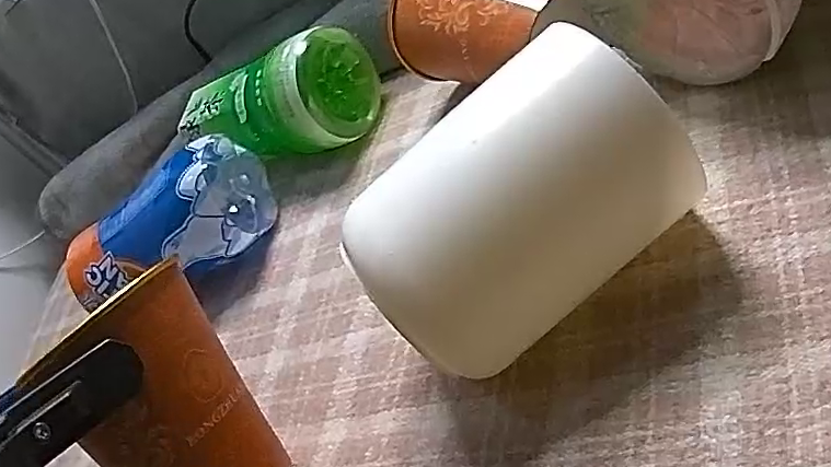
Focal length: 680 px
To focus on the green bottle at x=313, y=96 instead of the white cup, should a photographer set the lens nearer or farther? farther
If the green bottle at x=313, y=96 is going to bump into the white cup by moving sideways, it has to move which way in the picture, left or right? right
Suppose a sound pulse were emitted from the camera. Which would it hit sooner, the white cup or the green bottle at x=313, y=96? the white cup
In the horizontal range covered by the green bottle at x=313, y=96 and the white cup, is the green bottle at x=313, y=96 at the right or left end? left
